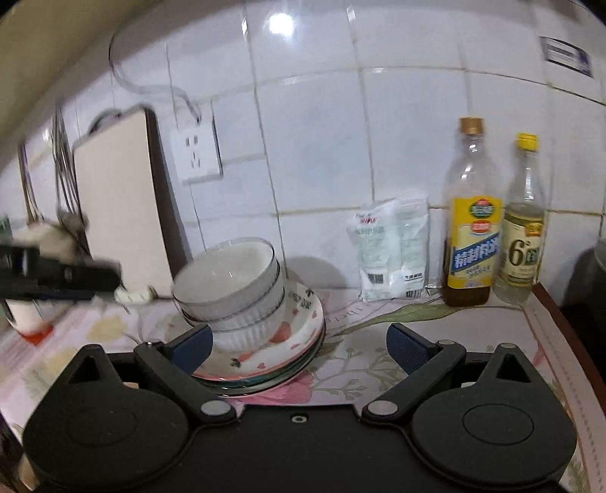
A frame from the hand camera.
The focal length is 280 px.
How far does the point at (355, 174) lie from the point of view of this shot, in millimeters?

I'd say 384 mm.

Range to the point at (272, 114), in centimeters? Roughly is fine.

Its depth is about 37 cm.

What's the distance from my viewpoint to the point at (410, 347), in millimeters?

It's about 105 mm away.

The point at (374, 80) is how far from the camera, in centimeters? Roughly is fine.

Roughly 32 cm.

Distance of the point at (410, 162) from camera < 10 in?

no

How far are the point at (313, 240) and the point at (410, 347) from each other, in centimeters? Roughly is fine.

~34 cm

